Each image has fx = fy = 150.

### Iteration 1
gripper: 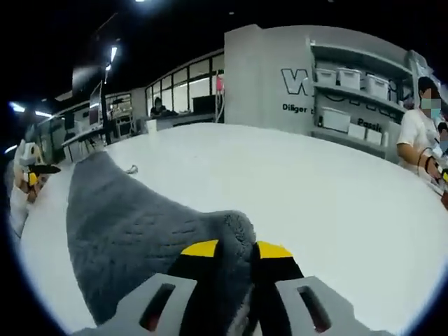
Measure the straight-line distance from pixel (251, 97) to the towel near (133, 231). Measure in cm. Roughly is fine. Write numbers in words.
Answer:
Two hundred seventy-seven centimetres

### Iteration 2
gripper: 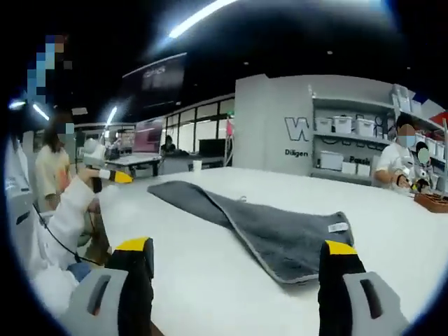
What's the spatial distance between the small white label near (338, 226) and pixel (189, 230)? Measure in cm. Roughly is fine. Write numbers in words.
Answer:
Thirty-seven centimetres
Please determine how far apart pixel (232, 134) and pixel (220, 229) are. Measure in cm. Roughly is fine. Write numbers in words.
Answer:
Two hundred ninety-four centimetres
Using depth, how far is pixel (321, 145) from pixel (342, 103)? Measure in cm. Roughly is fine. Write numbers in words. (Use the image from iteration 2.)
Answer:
Ninety centimetres
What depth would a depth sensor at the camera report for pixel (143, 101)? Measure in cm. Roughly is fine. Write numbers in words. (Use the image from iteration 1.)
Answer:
Five hundred sixty-one centimetres

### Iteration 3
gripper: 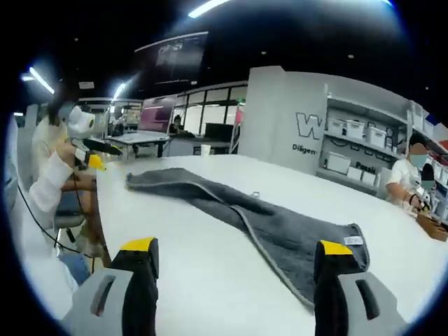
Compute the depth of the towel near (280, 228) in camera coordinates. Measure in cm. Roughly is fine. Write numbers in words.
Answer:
Twenty-nine centimetres
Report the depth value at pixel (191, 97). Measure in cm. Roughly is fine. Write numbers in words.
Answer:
Four hundred ninety-seven centimetres
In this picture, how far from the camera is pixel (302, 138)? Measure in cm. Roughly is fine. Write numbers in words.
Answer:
Two hundred fifty-three centimetres
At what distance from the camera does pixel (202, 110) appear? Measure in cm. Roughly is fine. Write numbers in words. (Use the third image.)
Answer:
Four hundred seventy-one centimetres
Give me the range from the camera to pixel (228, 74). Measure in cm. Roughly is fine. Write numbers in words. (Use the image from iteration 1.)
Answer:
Two hundred forty-two centimetres
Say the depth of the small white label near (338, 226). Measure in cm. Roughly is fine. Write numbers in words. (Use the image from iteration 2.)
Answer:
Twenty-eight centimetres
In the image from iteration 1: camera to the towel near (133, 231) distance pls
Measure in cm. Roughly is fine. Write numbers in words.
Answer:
Thirteen centimetres
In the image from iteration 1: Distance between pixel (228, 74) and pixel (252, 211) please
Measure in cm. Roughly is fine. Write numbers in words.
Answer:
Two hundred ninety-nine centimetres
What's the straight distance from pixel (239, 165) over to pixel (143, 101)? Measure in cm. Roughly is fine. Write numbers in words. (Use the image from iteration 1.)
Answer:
Seven hundred sixty-three centimetres
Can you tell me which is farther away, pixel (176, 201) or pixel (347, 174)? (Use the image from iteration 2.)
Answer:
Pixel (347, 174)
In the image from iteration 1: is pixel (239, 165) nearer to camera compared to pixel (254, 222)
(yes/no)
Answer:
No
